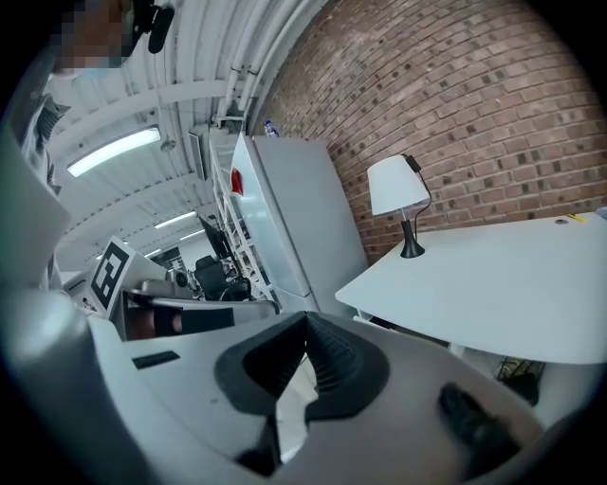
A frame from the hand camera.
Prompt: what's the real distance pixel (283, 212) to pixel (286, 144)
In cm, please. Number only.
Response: 41.3

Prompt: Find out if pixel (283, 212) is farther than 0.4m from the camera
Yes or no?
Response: Yes.

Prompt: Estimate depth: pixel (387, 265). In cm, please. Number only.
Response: 50.8

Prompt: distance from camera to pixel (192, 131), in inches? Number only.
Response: 52.3

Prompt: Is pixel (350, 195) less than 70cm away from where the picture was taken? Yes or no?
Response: No.

